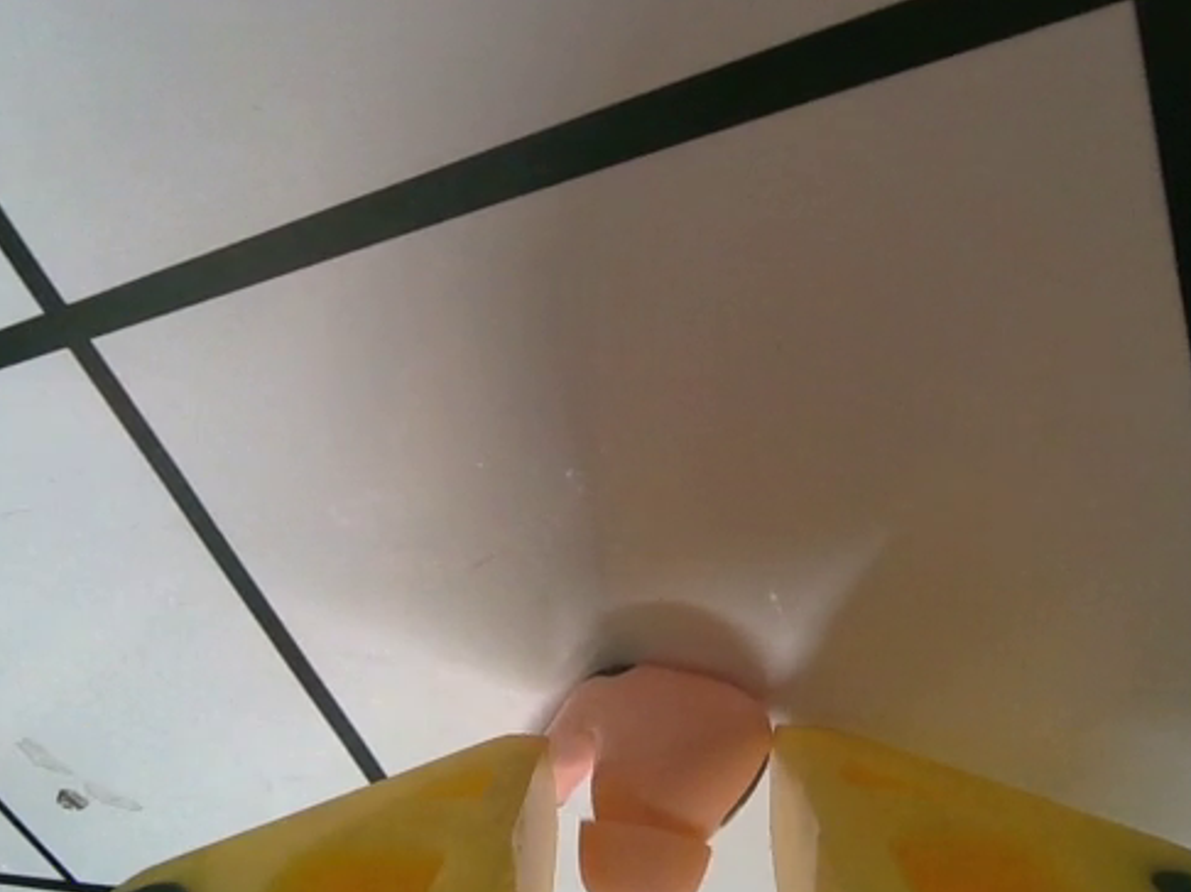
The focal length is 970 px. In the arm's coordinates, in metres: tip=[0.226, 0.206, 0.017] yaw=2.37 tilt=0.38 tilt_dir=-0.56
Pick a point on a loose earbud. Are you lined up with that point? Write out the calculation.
Loose earbud: pixel (655, 770)
Spot straight below the gripper: (660, 781)
Error right in the image: about -0.001 m
Error up in the image: about 0.004 m
Image right, in the arm's axes = (cos(yaw), sin(yaw)) = (cos(2.37), sin(2.37)) = (-0.717, 0.697)
Image up, in the arm's axes = (-sin(yaw), cos(yaw)) = (-0.697, -0.717)
Move = error right * image right + error up * image up = -0.001 * (-0.717, 0.697) + 0.004 * (-0.697, -0.717) = (-0.002, -0.004) m
Target = tip + move = (0.226, 0.206) + (-0.002, -0.004) = (0.224, 0.202) m
Length of the move = sqrt((-0.002)^2 + (-0.004)^2) = 0.004 m
Lined up (within 0.02 m)? 0.004 < 0.02, so yes
